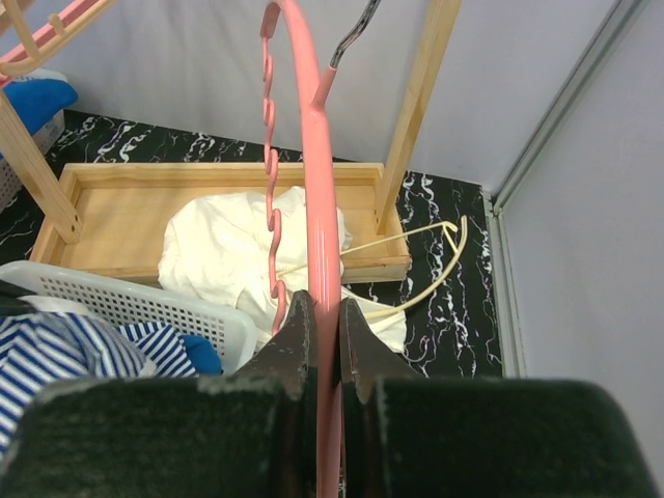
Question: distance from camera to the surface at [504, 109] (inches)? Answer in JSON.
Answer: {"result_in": 28.2}

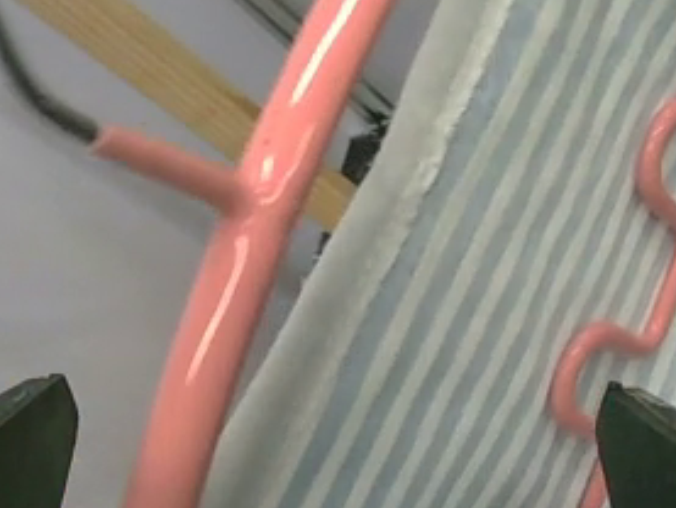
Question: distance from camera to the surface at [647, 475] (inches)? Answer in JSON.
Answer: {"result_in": 5.0}

